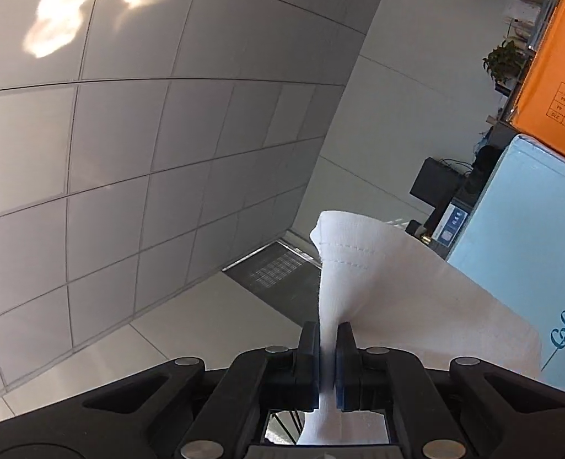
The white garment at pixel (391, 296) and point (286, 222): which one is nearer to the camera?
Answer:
The white garment at pixel (391, 296)
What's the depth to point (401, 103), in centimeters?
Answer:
383.2 centimeters
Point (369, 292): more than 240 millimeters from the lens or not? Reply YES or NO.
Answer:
NO
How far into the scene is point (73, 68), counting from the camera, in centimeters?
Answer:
157.5 centimeters
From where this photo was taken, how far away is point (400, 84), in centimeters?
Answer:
377.6 centimeters
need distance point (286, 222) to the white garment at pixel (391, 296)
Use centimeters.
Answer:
464.1 centimeters
